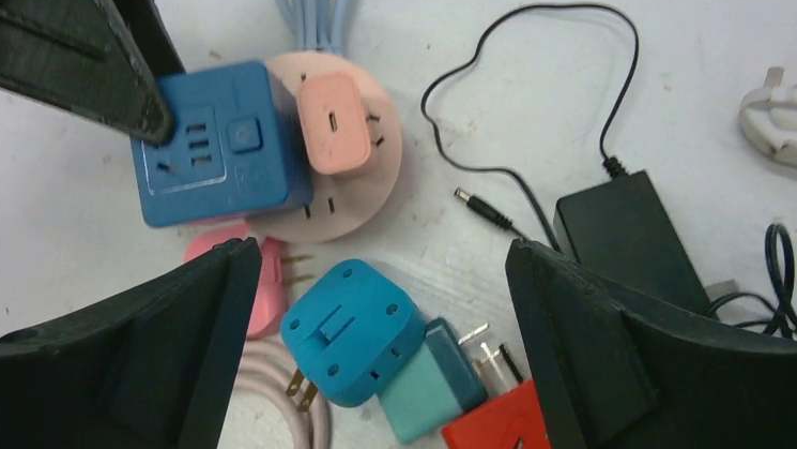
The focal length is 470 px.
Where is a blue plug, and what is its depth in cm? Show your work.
Pixel: (352, 326)
Endpoints: (307, 378), (398, 287)
Size in the image = sqrt((398 - 307)^2 + (378 - 287)^2) = 129 px
Physical size ≈ 5.8 cm
Distance = focal length * physical size / size in the image = 470 * 5.8 / 129 = 21.1 cm
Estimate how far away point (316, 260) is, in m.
0.27
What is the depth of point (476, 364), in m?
0.21
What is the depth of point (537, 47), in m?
0.29
